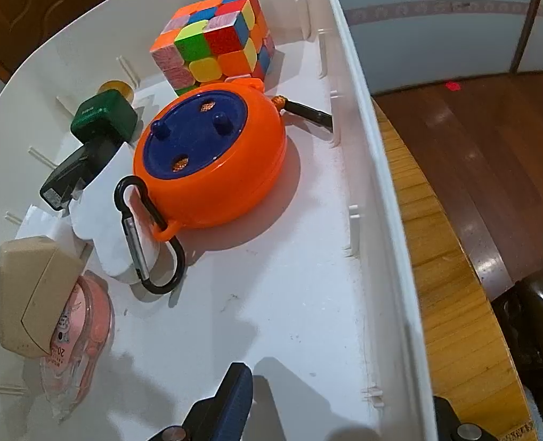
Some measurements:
### How far apart, point to point, are point 184,66 and point 154,271?
[A] 17.9 cm
[B] 12.1 cm
B

### In terms of depth, which comes first from the camera: point 97,213 or point 175,415?
[A] point 97,213
[B] point 175,415
B

### Point 184,66 closer than point 443,400?
[A] Yes
[B] No
B

